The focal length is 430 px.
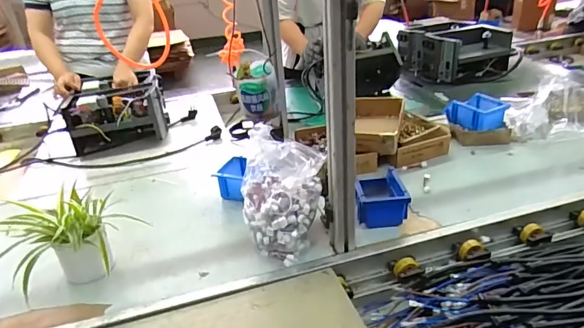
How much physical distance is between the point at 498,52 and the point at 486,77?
100mm

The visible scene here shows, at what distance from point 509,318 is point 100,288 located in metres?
0.725

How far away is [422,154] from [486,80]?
0.734 meters

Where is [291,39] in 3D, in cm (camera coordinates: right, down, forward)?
(-0.1, -49.4, 170.8)

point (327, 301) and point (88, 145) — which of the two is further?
point (88, 145)

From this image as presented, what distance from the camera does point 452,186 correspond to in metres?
1.020

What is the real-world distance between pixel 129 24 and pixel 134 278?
1066 millimetres

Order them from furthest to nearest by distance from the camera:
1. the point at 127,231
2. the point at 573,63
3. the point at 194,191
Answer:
the point at 573,63 → the point at 194,191 → the point at 127,231

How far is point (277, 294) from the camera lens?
75.6 centimetres

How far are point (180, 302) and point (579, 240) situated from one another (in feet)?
2.589

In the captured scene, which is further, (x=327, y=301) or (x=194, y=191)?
(x=194, y=191)

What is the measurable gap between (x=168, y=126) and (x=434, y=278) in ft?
3.272

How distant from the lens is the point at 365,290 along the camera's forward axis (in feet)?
2.701

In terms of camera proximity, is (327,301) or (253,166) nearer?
(327,301)

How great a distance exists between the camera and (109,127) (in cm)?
133.2

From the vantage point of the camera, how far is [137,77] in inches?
59.24

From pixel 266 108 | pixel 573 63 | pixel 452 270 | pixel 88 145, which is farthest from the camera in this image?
pixel 573 63

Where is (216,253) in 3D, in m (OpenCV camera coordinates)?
(-0.150, 0.179, 0.864)

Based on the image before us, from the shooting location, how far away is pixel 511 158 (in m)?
1.140

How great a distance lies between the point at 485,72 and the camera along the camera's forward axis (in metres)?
1.641

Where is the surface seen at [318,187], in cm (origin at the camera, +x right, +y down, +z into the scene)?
(5.1, 4.7, 84.8)

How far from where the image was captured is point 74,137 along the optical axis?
1.293 m

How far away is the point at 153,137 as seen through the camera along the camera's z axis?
1.389 m
